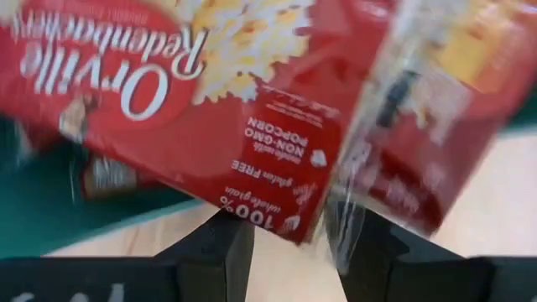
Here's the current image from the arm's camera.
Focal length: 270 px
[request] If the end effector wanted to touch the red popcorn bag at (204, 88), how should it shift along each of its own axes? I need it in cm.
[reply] left: 2.9 cm, then up: 4.5 cm, then back: 1.6 cm
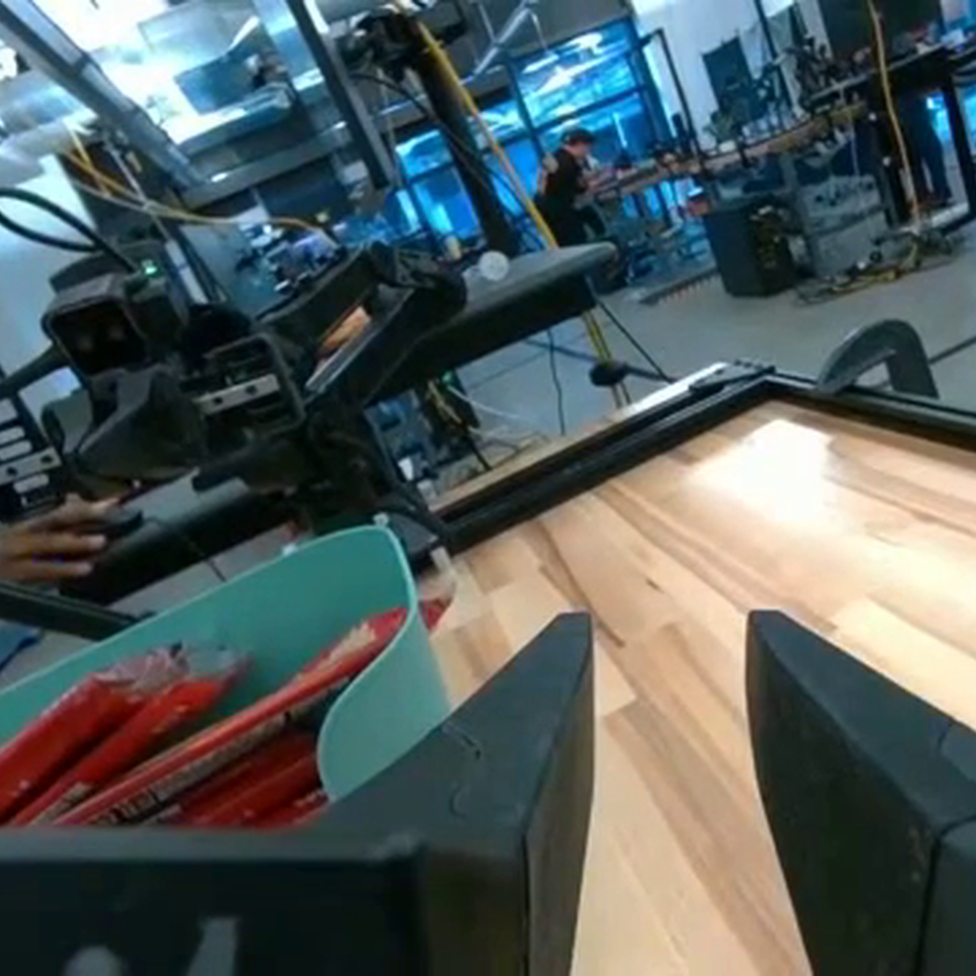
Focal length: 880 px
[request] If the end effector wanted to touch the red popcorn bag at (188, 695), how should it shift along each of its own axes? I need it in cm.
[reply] left: 17.4 cm, then down: 14.1 cm, then forward: 19.9 cm
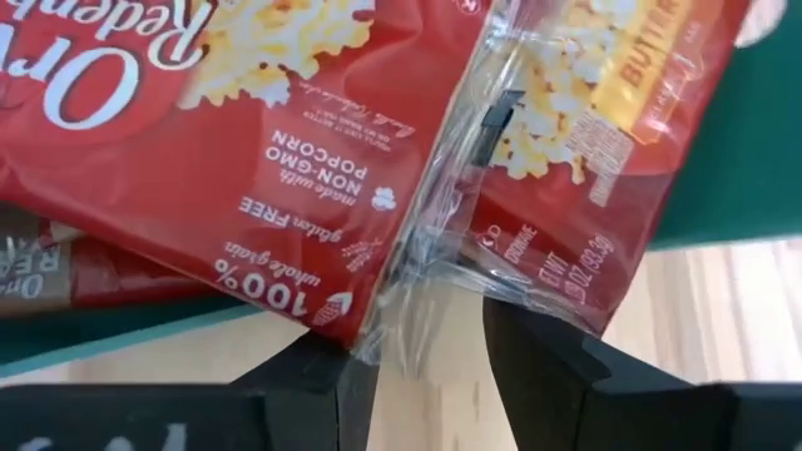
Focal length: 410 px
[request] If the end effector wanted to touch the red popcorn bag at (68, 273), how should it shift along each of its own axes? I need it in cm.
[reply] left: 7.9 cm, then up: 1.8 cm, then back: 2.2 cm
